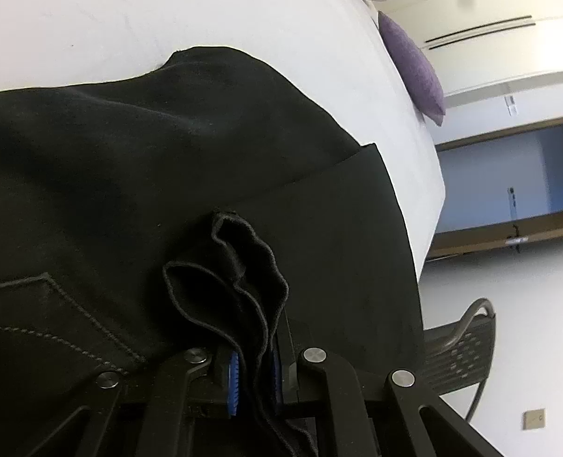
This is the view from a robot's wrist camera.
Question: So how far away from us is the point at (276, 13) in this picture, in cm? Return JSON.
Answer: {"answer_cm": 26.6}

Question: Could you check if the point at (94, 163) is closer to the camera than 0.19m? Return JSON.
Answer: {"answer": true}

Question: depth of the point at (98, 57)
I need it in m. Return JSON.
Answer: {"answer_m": 0.103}

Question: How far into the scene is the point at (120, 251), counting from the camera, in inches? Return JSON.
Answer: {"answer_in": 3.4}

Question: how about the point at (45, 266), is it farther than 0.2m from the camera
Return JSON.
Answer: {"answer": false}

